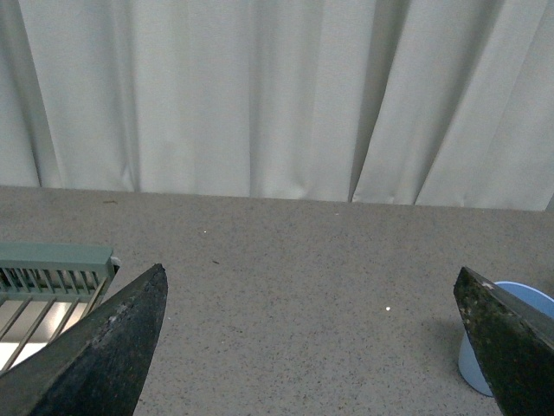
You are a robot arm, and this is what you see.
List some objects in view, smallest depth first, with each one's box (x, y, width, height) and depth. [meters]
1. green dish rack: [0, 242, 120, 131], 0.494 m
2. white curtain: [0, 0, 554, 210], 0.576 m

